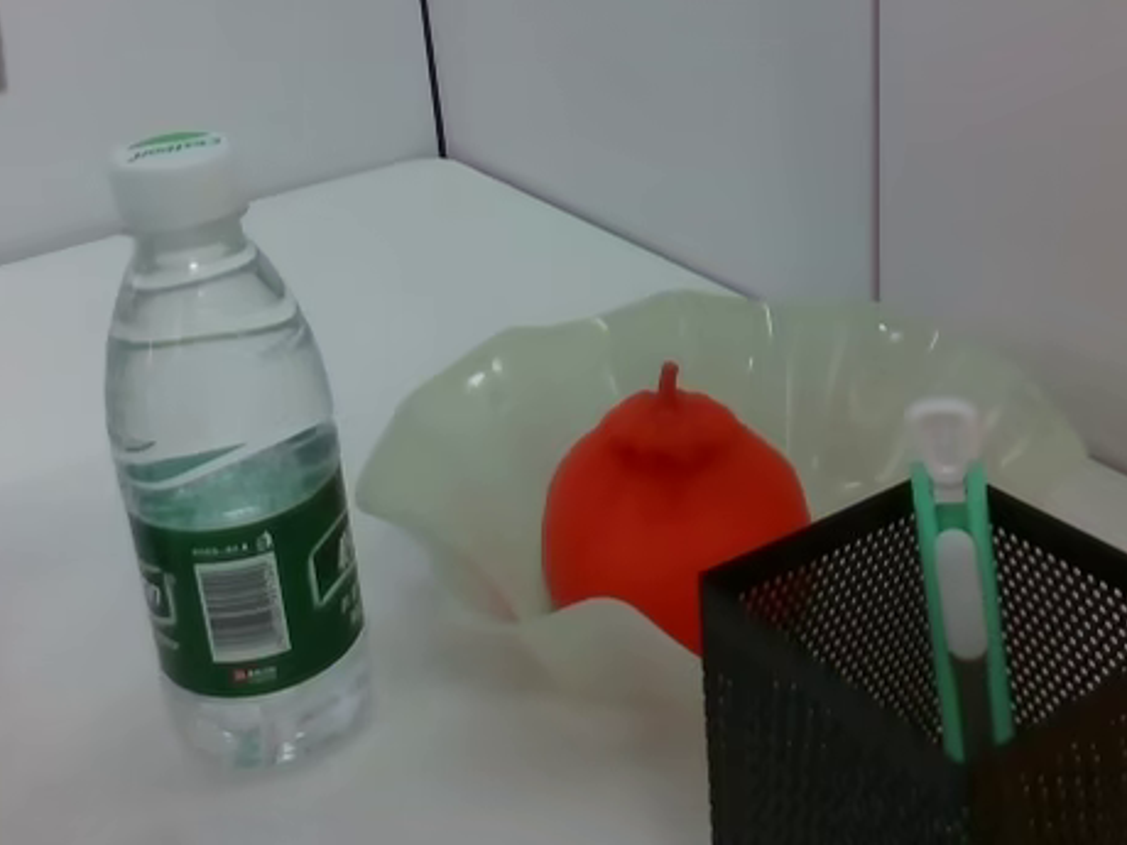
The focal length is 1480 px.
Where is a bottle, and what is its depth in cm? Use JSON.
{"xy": [214, 385], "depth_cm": 38.4}
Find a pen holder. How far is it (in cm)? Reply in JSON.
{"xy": [819, 684], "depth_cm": 27.2}
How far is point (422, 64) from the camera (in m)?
0.929
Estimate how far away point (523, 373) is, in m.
0.532
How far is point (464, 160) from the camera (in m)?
0.929
